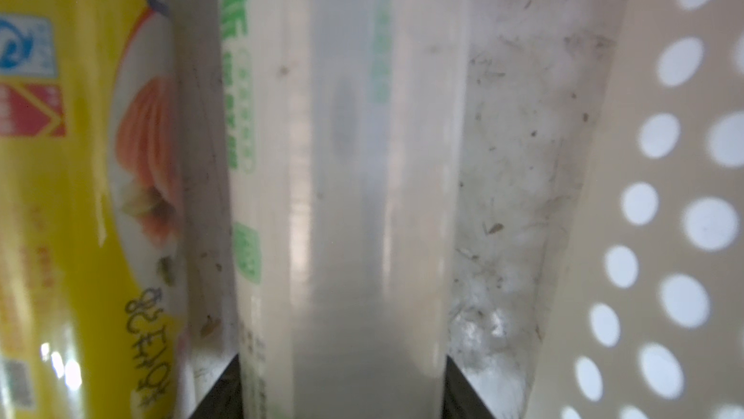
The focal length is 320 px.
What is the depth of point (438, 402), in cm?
7.3
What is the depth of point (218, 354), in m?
0.106
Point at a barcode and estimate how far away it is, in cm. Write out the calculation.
Pixel: (14, 367)
Opposite edges: (14, 359), (23, 408)
Apparent size = sqrt((23 - 14)^2 + (408 - 359)^2) = 50 px
Actual size ≈ 1.0 cm
Depth = focal length * actual size / apparent size = 320 * 1.0 / 50 = 6.4 cm
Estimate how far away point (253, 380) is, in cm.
6.5
